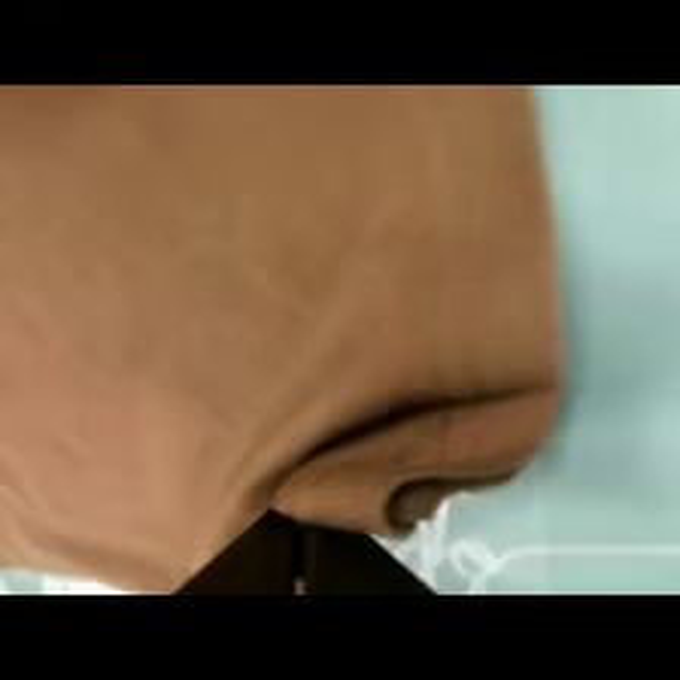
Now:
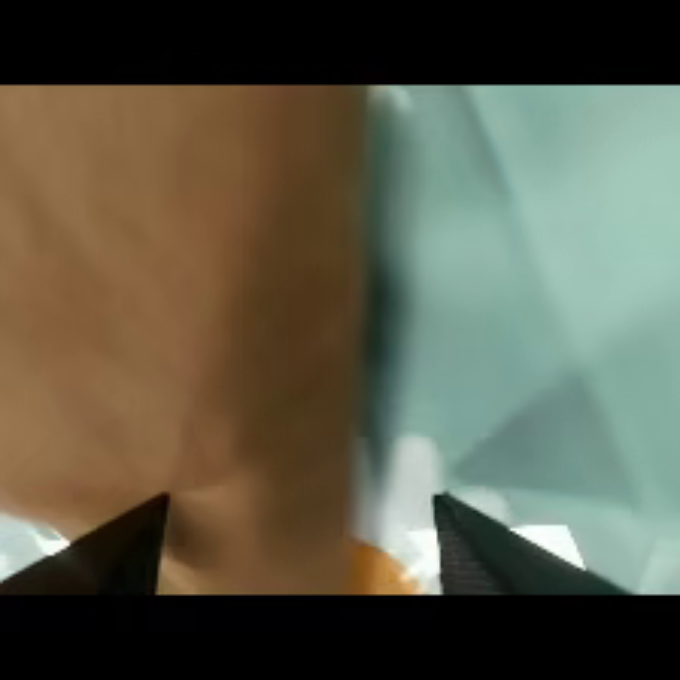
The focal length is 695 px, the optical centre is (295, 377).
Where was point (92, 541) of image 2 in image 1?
on the gripper
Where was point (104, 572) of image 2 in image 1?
on the gripper
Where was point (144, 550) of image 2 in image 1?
on the gripper
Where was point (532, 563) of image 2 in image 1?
on the gripper
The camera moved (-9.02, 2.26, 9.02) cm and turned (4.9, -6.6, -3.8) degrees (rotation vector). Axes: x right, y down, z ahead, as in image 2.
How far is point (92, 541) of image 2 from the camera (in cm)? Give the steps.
In image 1: it moves with the camera, so can't triangulate
Estimated depth ≈ 15.7 cm
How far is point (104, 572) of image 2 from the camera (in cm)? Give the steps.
In image 1: it moves with the camera, so can't triangulate
Estimated depth ≈ 14.4 cm
